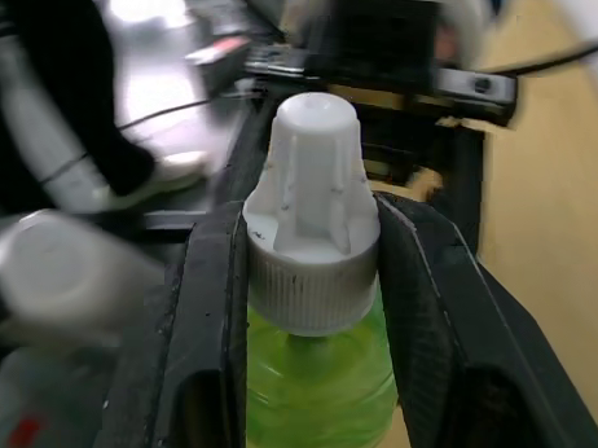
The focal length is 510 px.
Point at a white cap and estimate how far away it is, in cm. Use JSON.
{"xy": [310, 212], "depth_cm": 8.8}
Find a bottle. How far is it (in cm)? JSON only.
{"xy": [321, 381], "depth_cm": 11.0}
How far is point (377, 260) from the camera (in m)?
0.091
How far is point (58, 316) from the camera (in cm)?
34.4
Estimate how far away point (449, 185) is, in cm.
13.9
